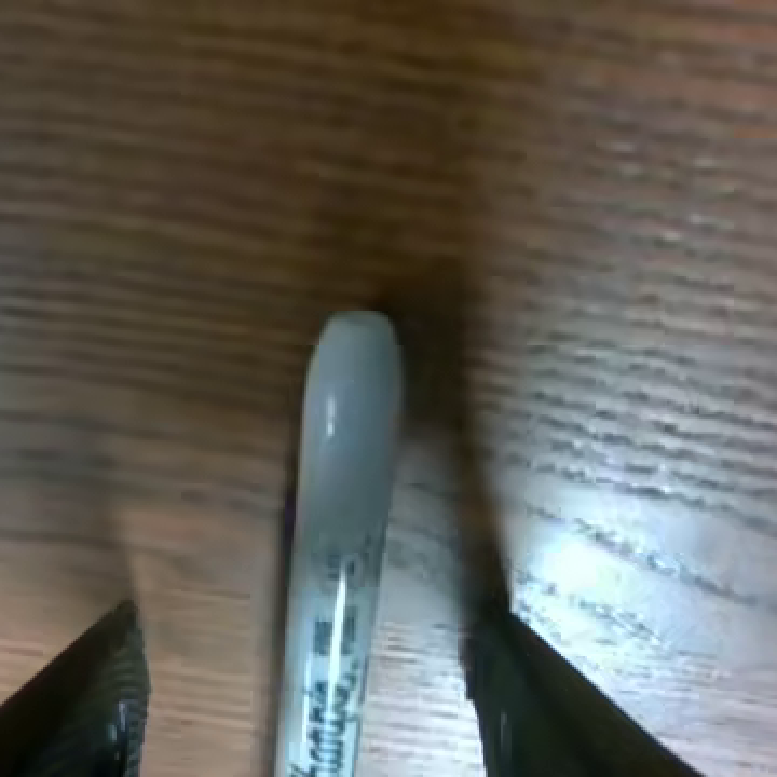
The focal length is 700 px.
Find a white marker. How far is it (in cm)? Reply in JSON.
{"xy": [350, 424], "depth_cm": 7.5}
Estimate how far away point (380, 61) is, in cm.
7.1
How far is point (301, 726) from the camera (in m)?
0.091
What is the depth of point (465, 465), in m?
0.088
